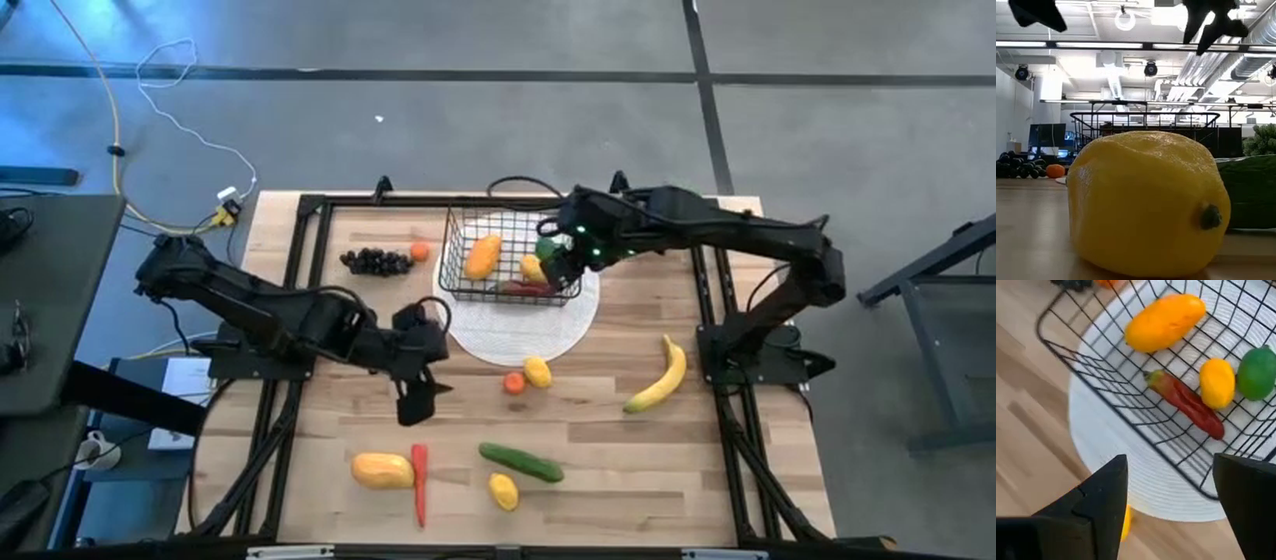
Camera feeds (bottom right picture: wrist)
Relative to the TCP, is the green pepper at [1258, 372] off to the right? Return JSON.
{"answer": true}

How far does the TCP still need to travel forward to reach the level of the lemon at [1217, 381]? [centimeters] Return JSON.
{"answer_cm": 21.7}

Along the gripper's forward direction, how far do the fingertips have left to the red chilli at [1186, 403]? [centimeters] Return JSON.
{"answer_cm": 22.6}

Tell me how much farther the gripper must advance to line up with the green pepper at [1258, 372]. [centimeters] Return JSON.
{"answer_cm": 21.2}

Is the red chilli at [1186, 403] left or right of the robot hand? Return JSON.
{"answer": "right"}

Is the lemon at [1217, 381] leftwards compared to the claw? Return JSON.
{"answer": false}

